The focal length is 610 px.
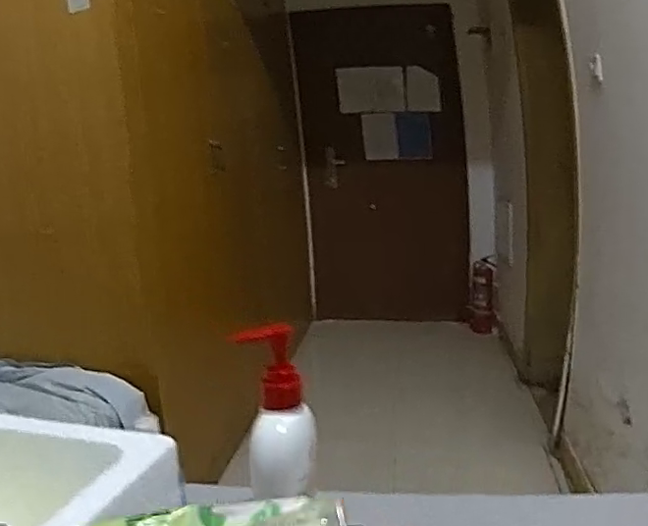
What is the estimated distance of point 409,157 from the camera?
149.82 inches

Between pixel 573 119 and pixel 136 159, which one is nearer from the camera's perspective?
pixel 136 159

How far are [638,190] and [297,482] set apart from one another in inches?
54.71

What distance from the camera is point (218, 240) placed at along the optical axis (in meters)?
2.07

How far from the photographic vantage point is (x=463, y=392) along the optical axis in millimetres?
2756

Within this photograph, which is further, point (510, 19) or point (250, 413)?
point (510, 19)

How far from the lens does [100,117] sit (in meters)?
1.39

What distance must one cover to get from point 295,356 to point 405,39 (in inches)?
83.27

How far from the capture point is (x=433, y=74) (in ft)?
12.13

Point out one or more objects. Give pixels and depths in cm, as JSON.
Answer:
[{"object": "white foam box", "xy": [15, 499], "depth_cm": 33.0}, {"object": "pump bottle", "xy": [282, 435], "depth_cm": 36.7}]

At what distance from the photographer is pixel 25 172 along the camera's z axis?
143.3 centimetres

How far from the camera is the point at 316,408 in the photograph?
2584mm

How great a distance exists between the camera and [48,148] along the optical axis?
1.42m

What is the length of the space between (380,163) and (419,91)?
54.0 cm

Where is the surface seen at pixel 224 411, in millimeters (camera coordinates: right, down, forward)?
(-348, 524, 2061)

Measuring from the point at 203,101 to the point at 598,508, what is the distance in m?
1.80

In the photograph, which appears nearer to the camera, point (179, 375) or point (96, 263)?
point (96, 263)

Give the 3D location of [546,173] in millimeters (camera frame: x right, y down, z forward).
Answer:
(1034, -439, 2631)
